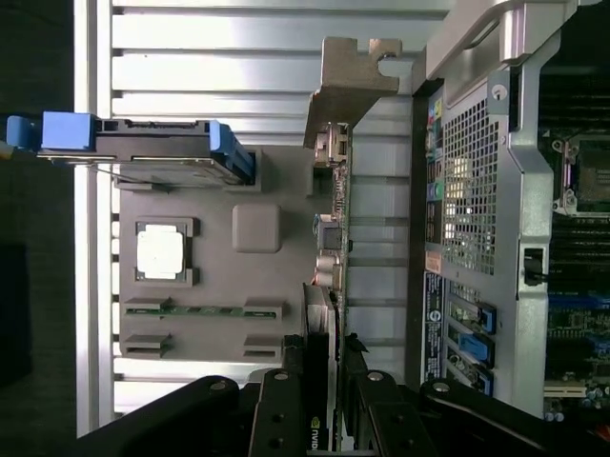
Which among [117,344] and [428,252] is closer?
[428,252]

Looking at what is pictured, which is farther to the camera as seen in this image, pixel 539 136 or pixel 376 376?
pixel 539 136

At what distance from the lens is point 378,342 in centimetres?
36.9

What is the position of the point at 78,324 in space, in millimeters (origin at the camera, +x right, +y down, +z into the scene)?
(-225, 91, 370)

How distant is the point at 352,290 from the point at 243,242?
17.8 centimetres

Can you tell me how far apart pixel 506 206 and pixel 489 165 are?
3.4cm

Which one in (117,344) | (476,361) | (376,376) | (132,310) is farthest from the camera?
(117,344)

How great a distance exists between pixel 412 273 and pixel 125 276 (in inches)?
10.75

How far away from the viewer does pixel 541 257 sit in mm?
197

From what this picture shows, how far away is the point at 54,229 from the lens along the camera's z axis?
126.1 cm

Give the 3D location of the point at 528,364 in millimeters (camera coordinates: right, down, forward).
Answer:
(119, 70, 198)

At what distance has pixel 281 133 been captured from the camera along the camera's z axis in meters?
0.363

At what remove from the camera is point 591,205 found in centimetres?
34.1

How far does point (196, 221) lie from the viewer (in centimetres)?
35.8

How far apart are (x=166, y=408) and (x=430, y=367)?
12.46 inches

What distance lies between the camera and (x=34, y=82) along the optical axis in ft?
4.011

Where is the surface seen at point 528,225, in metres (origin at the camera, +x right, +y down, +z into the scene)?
(0.117, -0.004, 0.195)

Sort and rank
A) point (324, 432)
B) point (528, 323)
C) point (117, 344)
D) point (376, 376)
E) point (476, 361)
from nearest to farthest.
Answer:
1. point (376, 376)
2. point (324, 432)
3. point (528, 323)
4. point (476, 361)
5. point (117, 344)

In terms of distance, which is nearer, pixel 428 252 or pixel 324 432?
pixel 324 432

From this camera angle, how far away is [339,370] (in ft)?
0.426

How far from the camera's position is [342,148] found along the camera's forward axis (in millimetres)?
138

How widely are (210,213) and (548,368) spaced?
0.352 metres

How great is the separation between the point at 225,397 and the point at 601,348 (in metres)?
0.391
